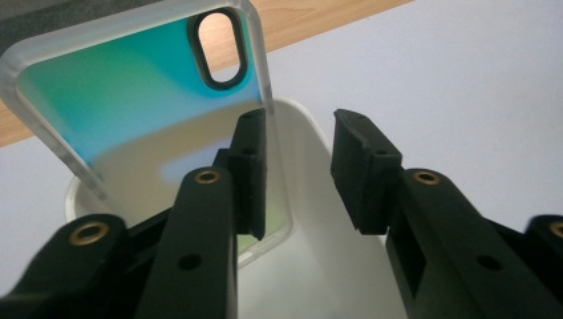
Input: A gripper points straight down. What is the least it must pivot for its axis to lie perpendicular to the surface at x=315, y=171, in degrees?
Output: 86 degrees
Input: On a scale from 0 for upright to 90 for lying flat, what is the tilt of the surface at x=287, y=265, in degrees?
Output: 88 degrees
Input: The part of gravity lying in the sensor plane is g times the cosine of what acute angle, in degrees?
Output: 65 degrees
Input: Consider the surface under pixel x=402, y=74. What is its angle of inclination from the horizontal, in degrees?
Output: 0 degrees
